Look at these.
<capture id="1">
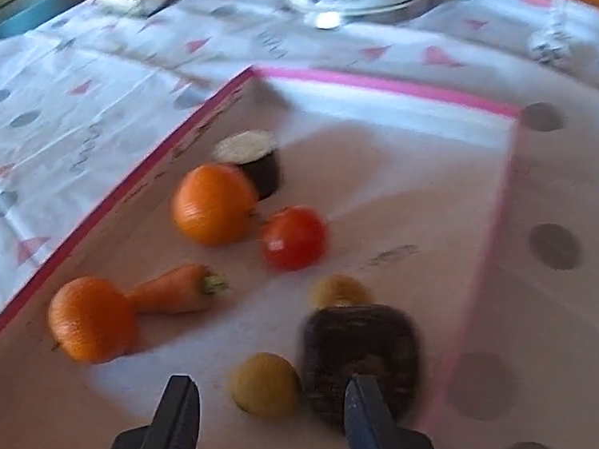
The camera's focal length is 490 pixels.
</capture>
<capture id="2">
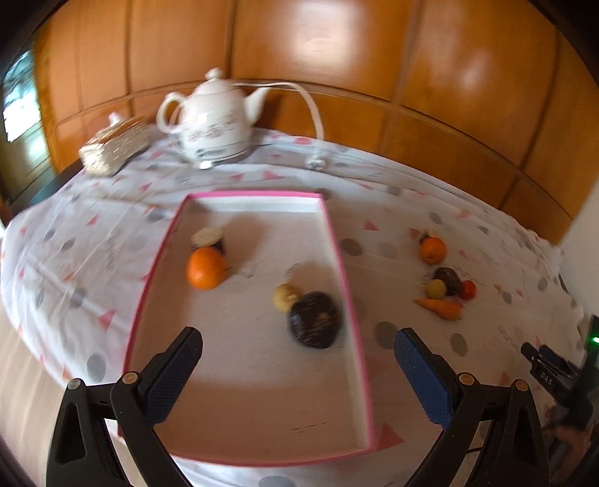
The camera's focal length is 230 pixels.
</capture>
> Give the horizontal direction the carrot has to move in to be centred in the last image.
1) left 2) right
1
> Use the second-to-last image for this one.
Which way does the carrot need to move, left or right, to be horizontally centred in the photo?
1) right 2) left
1
